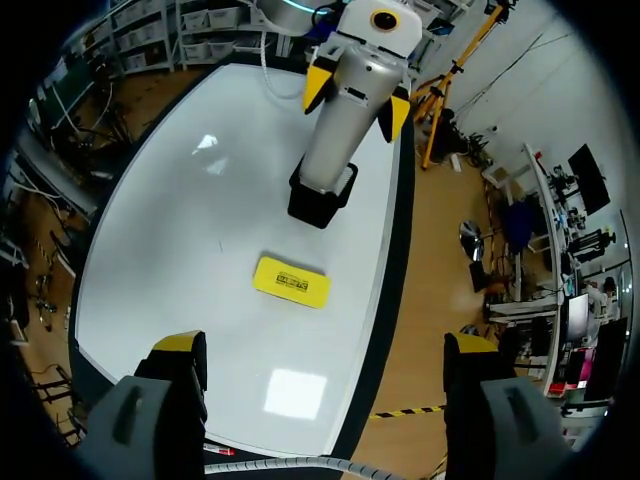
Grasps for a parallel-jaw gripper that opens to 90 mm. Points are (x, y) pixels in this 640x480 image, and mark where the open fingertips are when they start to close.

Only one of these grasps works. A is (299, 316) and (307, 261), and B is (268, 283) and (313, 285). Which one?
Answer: A

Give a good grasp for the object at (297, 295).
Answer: [[284, 306], [297, 263]]

